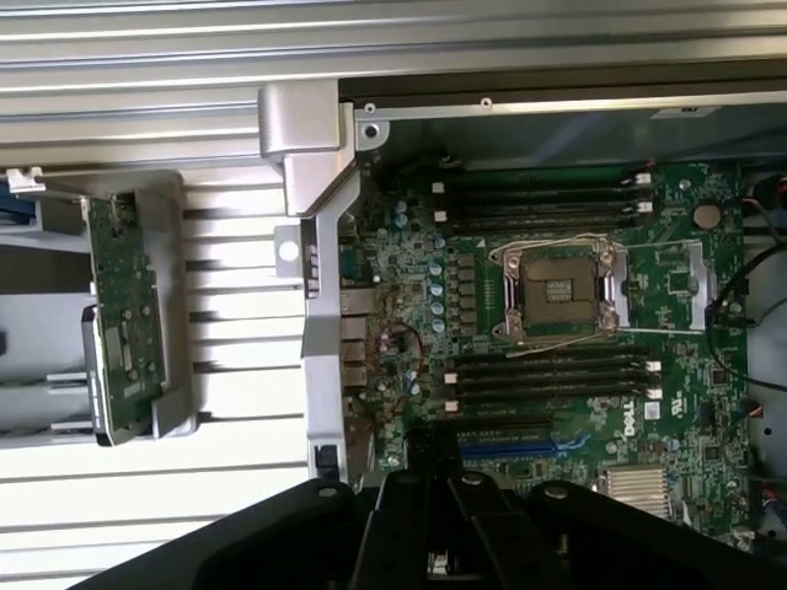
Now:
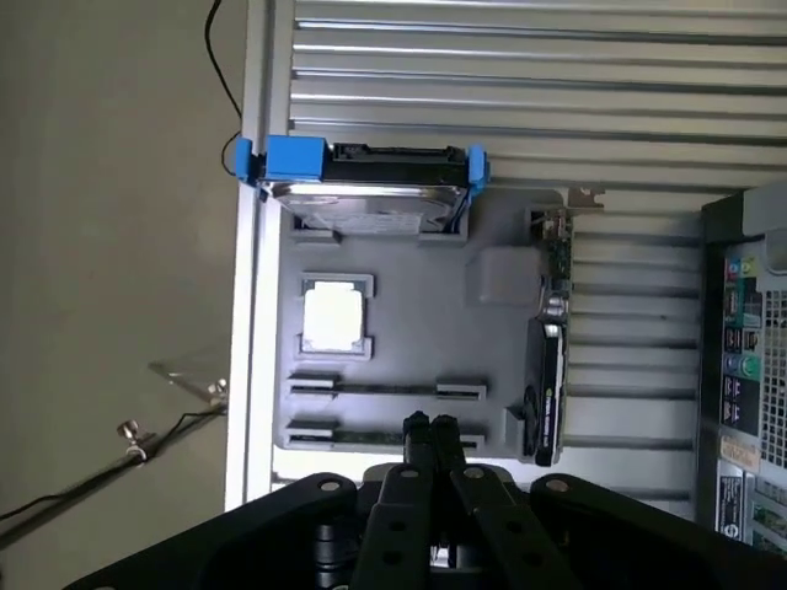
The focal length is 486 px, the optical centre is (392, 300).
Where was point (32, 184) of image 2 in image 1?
out of view
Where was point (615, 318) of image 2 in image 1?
[246, 293]
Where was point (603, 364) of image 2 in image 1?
[239, 339]
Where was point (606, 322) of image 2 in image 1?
[238, 297]
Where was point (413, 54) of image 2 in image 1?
[19, 43]
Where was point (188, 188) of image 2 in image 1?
hidden
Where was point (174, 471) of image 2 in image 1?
hidden
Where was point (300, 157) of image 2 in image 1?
out of view
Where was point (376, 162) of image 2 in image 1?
out of view
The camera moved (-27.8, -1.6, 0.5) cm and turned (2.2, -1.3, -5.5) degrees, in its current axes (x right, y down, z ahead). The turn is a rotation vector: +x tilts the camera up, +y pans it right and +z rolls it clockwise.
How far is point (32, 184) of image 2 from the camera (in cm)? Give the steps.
In image 1: out of view, so can't triangulate
Depth ~ 128.0 cm
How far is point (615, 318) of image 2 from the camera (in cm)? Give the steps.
In image 1: (246, 293)
Lens distortion: small
Corrected for the turn = (246, 293) rotated by (-2.2, 1.3, 5.5) degrees = (258, 298)
Parallax in x = 258 - 615 = -357 px
Pixels from centre = 258 - 392 = -134 px
Depth = (focal length * move right - pixels from centre * move ahead) / parallax = (486 * (-27.8) - (-134) * 0.5) / (-357) = (-13510.8 - (-67)) / (-357) = -13443.8 / (-357) = 37.7 cm
